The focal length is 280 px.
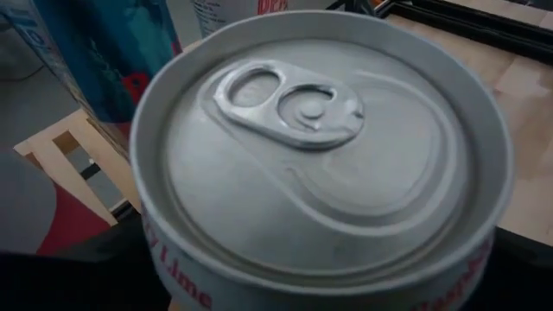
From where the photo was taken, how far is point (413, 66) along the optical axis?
87 millimetres

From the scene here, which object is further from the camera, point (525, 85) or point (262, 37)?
point (525, 85)

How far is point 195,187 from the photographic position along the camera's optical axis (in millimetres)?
68

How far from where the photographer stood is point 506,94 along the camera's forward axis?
439 mm

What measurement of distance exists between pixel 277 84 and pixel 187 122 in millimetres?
28

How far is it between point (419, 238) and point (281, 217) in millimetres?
31

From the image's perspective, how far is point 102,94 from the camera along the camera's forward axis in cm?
10.8

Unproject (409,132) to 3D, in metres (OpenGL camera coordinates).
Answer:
(0.035, 0.007, -0.074)

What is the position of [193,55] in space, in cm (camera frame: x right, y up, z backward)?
(-2.5, 3.0, -8.2)

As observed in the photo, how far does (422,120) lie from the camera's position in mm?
76

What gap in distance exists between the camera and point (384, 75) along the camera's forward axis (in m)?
0.09

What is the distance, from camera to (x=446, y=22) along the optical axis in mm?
544

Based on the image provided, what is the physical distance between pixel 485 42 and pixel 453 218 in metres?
0.62

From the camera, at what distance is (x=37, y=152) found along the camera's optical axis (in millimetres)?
192

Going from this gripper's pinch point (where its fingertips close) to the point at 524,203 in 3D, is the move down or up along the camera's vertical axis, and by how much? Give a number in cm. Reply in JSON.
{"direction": "down", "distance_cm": 3.6}

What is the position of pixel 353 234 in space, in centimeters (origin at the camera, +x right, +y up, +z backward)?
(1.7, -1.7, -6.1)

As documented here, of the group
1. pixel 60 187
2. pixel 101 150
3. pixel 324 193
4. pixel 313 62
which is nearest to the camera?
pixel 324 193

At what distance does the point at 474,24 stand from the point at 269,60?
2.083ft

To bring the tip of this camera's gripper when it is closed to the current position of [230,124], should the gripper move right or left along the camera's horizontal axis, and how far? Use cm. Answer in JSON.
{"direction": "left", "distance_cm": 2.3}

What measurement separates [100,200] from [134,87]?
0.10 m

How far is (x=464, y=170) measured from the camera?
70mm

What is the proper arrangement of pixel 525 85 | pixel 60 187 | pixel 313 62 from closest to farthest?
pixel 313 62 → pixel 60 187 → pixel 525 85

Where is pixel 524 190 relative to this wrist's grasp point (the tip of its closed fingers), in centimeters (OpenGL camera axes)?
(29.6, -2.1, -23.3)

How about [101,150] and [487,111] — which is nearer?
[487,111]

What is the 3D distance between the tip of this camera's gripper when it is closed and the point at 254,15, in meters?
0.10

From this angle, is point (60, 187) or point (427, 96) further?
point (60, 187)
